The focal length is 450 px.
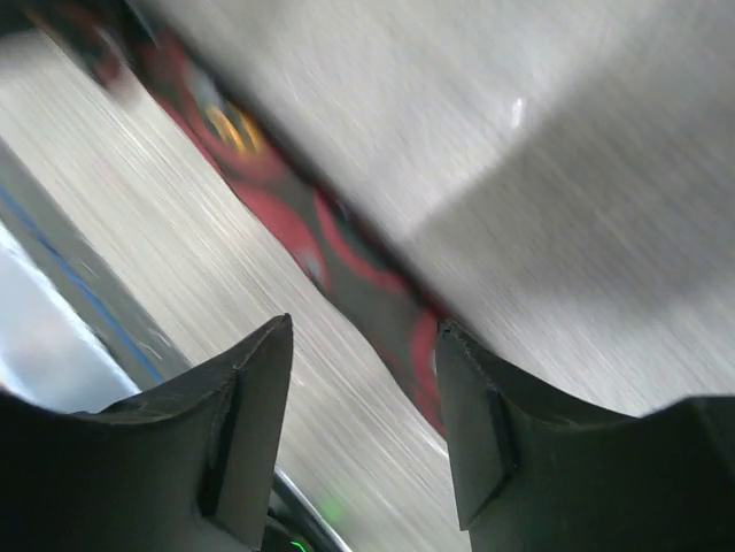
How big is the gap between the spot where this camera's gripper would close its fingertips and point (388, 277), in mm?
49

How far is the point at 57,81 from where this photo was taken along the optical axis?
261 mm

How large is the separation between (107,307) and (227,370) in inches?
12.87

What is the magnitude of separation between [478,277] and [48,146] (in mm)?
302

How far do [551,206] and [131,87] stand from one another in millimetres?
213

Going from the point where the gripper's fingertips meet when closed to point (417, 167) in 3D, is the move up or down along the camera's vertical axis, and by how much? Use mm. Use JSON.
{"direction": "up", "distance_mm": 58}

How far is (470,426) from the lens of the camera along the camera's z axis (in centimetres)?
9.6

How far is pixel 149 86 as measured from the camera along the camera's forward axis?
0.710 ft

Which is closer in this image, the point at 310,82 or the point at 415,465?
the point at 310,82

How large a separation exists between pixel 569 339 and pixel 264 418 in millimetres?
112

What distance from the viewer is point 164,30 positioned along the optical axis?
0.20 metres

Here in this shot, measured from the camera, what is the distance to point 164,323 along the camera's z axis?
0.33 metres

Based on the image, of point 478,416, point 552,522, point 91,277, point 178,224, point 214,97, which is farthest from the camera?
point 91,277

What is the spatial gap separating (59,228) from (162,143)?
17.8 centimetres

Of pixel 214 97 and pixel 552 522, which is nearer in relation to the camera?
pixel 552 522

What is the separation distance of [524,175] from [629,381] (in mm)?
82

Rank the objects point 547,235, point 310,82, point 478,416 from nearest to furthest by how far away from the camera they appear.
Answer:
point 478,416, point 547,235, point 310,82

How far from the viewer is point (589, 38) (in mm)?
121

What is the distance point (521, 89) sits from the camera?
0.445 feet

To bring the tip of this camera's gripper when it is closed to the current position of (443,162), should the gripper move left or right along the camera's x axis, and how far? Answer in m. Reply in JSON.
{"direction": "right", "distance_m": 0.029}

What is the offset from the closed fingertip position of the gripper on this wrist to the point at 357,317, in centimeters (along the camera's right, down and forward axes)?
(-0.3, 0.2, 6.5)

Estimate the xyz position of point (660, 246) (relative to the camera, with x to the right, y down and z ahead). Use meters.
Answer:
(0.088, -0.009, 0.134)

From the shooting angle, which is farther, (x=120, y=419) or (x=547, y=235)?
(x=547, y=235)

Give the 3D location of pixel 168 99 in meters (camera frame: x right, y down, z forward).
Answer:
(-0.095, -0.083, 0.211)

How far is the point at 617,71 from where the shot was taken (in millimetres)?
121

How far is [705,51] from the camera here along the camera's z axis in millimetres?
110

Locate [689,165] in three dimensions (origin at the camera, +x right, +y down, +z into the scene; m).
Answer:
(0.088, -0.030, 0.122)
